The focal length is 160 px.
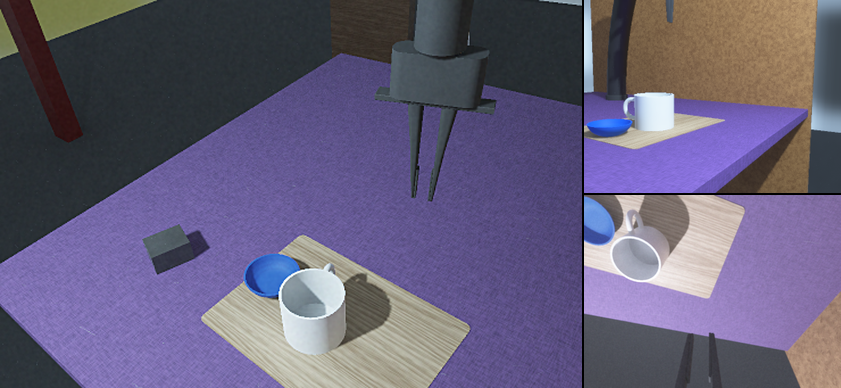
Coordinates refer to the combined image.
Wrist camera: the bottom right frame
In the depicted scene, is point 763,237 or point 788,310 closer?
point 763,237

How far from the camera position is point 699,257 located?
37.8 cm

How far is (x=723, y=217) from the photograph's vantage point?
0.328 meters

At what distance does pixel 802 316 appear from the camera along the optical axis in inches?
19.15

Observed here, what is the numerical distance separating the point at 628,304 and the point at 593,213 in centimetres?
23.8

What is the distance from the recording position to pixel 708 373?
2432 millimetres

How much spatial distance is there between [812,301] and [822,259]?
0.129 metres

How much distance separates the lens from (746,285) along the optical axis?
0.424 metres

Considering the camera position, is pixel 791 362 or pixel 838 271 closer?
pixel 838 271

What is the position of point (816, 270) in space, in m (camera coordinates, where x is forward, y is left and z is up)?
(0.398, -0.259, 0.052)

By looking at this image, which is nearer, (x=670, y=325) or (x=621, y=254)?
(x=621, y=254)

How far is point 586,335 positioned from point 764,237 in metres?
2.368

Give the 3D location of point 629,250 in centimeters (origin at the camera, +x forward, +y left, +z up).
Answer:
(35.6, 18.5, 9.1)

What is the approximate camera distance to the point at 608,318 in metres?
1.783

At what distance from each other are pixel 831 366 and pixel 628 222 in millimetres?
563

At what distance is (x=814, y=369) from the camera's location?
45.9 cm

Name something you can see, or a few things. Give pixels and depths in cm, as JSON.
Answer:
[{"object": "mug", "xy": [638, 252], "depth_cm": 36.7}, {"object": "bowl", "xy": [597, 223], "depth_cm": 33.1}]

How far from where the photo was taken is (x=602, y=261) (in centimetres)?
38.3
